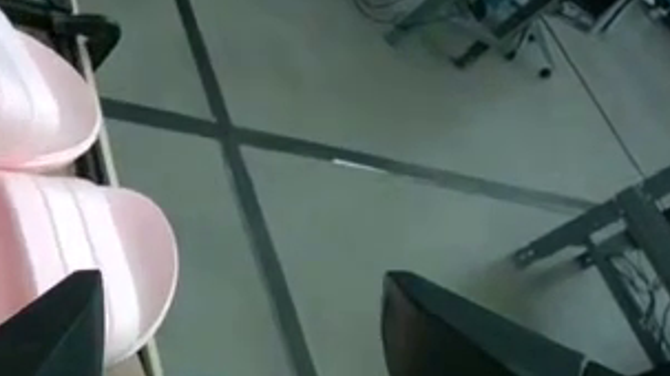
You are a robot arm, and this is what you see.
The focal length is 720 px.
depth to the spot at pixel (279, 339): 1.91 meters
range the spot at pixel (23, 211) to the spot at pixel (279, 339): 1.66 meters
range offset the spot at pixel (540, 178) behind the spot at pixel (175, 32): 1.43 meters
